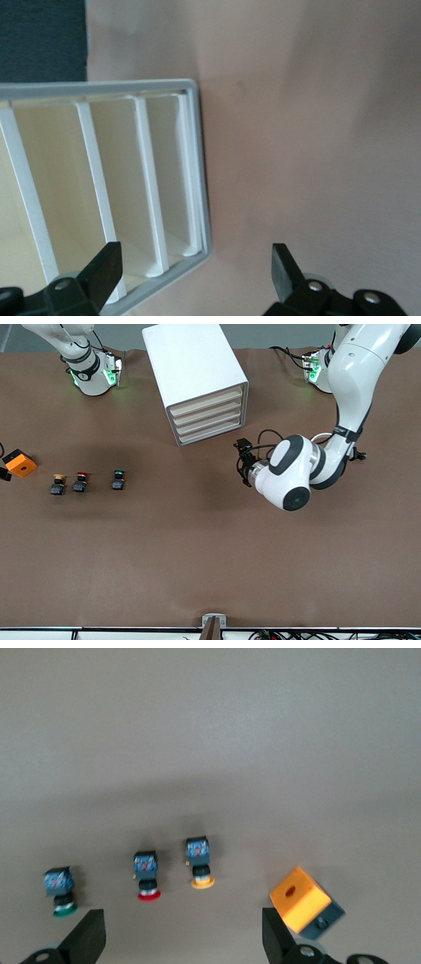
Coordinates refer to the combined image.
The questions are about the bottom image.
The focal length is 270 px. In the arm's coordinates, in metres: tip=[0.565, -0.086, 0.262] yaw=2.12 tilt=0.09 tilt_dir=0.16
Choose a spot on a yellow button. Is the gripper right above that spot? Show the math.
Yellow button: at (199, 859)
Going straight down, the gripper lands at: (198, 818)
Error right in the image ≈ 0.002 m
Error up in the image ≈ -0.061 m
Image right, in the arm's axes = (cos(yaw), sin(yaw)) = (cos(2.12), sin(2.12)) = (-0.522, 0.853)
Image up, in the arm's axes = (-sin(yaw), cos(yaw)) = (-0.853, -0.522)
Move = error right × image right + error up × image up = 0.002 × (-0.522, 0.853) + (-0.061) × (-0.853, -0.522) = (0.051, 0.034) m
Goal = tip + move = (0.565, -0.086) + (0.051, 0.034) = (0.616, -0.052) m
Length of the move = √(0.051² + 0.034²) = 0.061 m
Lined up (within 0.02 m)? 0.061 ≥ 0.02, so no
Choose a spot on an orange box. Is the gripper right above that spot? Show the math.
Orange box: at (303, 901)
Going straight down, the gripper lands at: (198, 818)
Error right in the image ≈ 0.152 m
Error up in the image ≈ -0.107 m
Image right, in the arm's axes = (cos(yaw), sin(yaw)) = (cos(2.12), sin(2.12)) = (-0.522, 0.853)
Image up, in the arm's axes = (-sin(yaw), cos(yaw)) = (-0.853, -0.522)
Move = error right × image right + error up × image up = 0.152 × (-0.522, 0.853) + (-0.107) × (-0.853, -0.522) = (0.012, 0.186) m
Goal = tip + move = (0.565, -0.086) + (0.012, 0.186) = (0.577, 0.100) m
Length of the move = √(0.012² + 0.186²) = 0.186 m
Lined up (within 0.02 m)? 0.186 ≥ 0.02, so no
